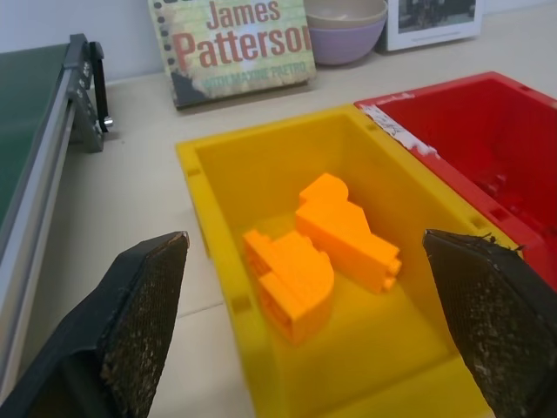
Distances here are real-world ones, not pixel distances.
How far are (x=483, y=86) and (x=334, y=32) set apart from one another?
0.746 feet

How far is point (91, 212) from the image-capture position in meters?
0.285

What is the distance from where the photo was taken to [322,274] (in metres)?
0.186

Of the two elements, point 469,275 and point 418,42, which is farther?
point 418,42

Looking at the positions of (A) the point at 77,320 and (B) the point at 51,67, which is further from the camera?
(B) the point at 51,67

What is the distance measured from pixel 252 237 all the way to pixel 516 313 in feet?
0.515

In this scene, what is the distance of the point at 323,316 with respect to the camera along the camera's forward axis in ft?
0.616

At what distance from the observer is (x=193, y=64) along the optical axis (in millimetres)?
381

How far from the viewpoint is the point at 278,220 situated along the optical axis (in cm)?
25.4

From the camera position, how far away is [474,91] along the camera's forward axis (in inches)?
9.87

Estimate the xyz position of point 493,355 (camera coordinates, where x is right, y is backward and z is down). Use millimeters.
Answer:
(44, -69, 30)

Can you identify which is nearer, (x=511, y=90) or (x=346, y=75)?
(x=511, y=90)

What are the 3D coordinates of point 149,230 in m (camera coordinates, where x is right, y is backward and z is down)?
(-0.100, -0.266, 0.016)

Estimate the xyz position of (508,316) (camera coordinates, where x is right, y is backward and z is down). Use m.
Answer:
(0.044, -0.064, 0.020)

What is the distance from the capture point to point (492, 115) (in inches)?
10.24

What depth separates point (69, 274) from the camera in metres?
0.238

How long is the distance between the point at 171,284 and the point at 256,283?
12.8cm

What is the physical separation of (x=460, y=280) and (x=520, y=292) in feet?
0.059

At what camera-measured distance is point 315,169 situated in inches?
9.48

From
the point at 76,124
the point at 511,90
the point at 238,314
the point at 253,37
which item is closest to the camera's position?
the point at 238,314

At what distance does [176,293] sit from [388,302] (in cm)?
15.2

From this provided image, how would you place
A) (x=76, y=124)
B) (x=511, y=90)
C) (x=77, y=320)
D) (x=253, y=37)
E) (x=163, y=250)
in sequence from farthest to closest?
(x=253, y=37), (x=76, y=124), (x=511, y=90), (x=163, y=250), (x=77, y=320)

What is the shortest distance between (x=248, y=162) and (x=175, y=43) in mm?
233
